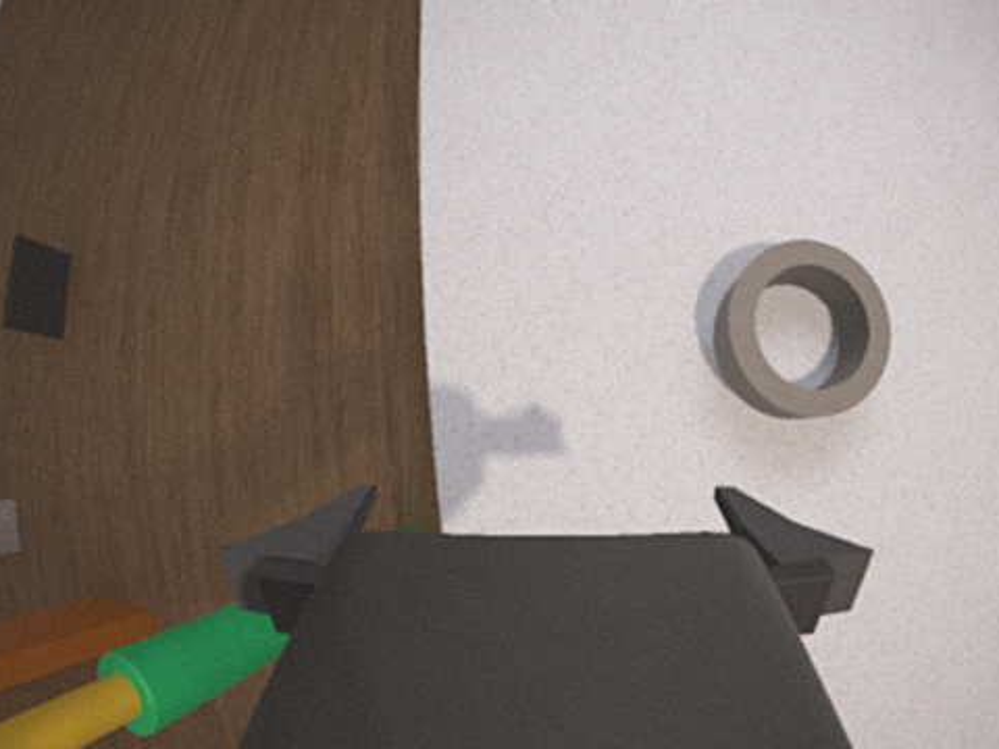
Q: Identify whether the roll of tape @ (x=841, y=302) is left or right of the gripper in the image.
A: right
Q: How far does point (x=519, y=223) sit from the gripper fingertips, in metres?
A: 0.266 m
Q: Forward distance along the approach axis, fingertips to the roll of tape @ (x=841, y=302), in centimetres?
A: 19.0 cm
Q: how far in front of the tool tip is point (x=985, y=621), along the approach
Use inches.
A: 3.6 in
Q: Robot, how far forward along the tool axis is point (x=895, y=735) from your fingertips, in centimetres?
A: 6.2 cm
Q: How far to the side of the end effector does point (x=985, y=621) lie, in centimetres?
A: right: 34.5 cm
